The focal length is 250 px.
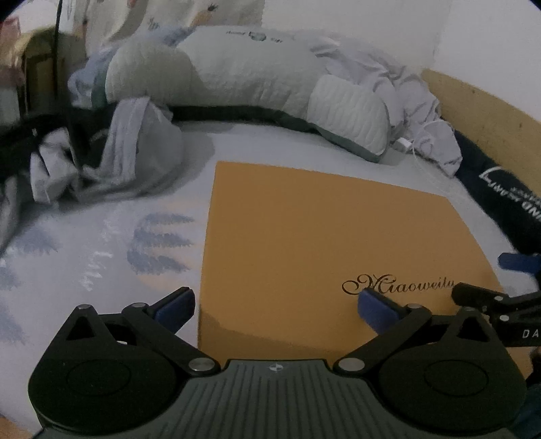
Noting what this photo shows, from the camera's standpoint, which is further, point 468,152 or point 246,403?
point 468,152

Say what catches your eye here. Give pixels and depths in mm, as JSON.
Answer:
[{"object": "pale bedsheet", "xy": [101, 243], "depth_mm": 267}, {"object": "flat box lid", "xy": [325, 250], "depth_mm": 169}]

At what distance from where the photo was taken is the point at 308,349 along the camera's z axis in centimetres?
12.1

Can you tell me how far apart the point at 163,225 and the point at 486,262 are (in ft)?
1.286

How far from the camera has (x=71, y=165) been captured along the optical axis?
0.274m

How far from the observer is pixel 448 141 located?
30.74 inches

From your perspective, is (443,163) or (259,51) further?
(443,163)

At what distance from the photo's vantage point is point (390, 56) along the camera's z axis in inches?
37.55

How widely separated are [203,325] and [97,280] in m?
0.199

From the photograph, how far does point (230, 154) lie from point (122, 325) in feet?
1.538

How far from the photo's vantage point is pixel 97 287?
0.223 metres

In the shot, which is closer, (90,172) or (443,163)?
(90,172)

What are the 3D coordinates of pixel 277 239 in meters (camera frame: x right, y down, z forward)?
(0.000, 0.005, 0.167)

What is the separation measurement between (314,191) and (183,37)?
678 mm

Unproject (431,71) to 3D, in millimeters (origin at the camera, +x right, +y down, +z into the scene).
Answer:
(932, -977, 1087)

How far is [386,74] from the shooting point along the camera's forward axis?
83.2 cm

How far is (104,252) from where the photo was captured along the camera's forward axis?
0.259 meters

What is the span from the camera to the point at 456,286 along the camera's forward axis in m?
0.157
